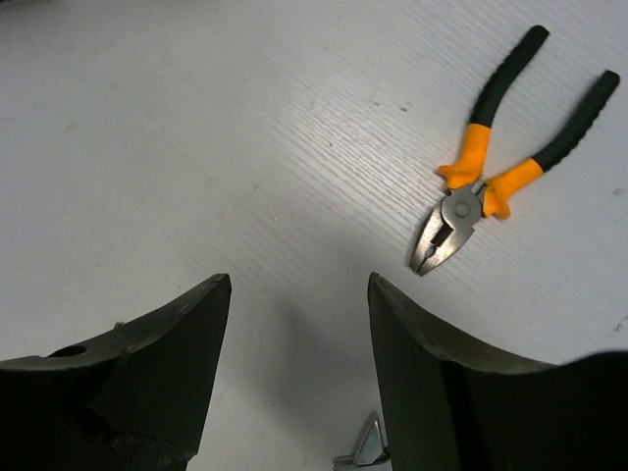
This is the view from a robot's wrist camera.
the yellow pliers near (472,198) camera depth (mm)	202
the yellow pliers near (472,198) left/right of gripper	right
